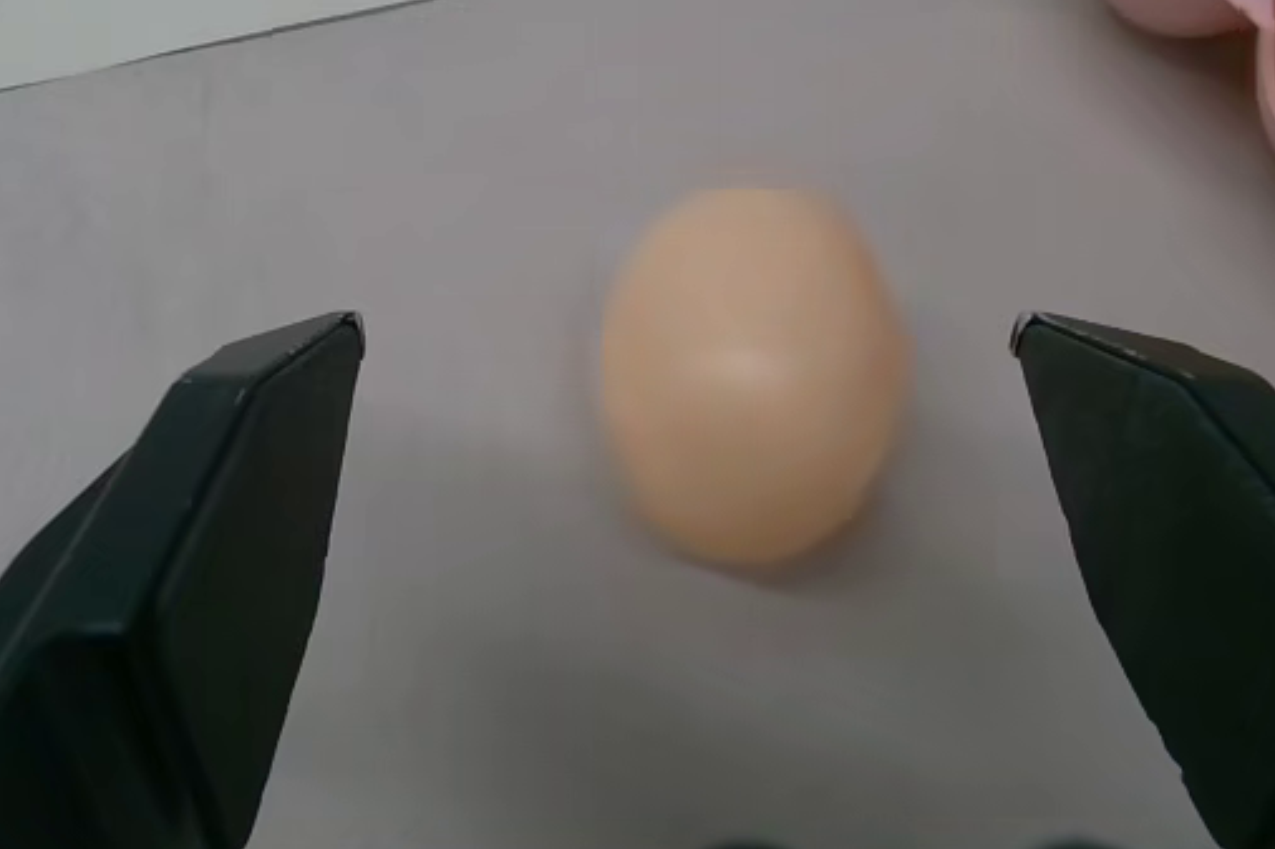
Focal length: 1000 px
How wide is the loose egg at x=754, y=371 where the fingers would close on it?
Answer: Probably around 3.9 centimetres.
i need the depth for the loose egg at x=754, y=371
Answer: Its depth is about 11.6 centimetres.
